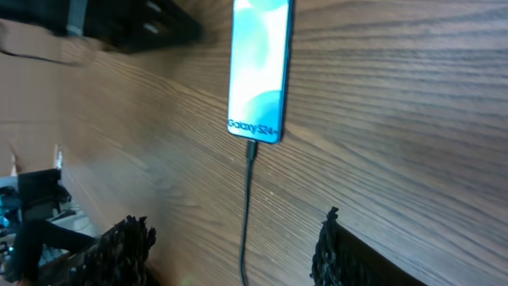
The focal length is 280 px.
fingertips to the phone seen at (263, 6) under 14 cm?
No.
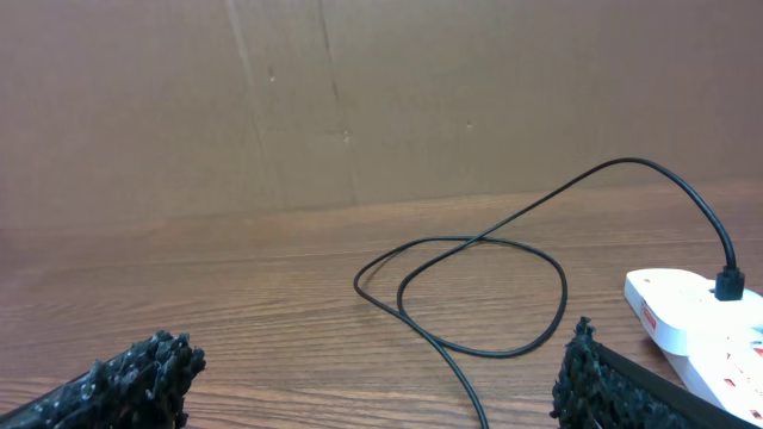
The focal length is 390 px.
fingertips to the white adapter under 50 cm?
Yes.
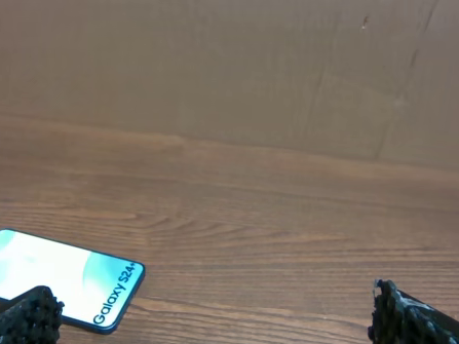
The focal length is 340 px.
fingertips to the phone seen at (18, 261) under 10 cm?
No.
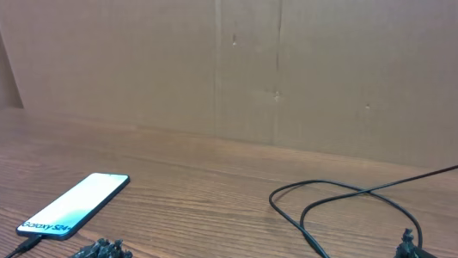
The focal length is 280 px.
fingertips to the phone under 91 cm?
Yes.
